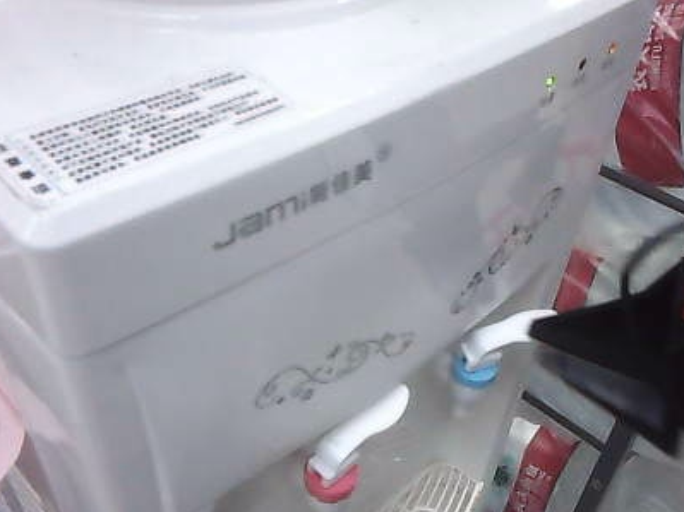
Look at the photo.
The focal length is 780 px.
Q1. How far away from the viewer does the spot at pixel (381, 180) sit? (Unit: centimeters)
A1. 26 cm

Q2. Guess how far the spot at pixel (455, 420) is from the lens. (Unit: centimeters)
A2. 55 cm

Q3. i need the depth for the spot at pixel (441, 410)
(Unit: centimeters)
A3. 54 cm

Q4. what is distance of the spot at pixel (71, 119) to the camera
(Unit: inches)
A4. 9 in

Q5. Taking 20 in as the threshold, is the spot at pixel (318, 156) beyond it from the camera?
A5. no

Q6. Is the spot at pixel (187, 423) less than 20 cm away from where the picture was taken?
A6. no

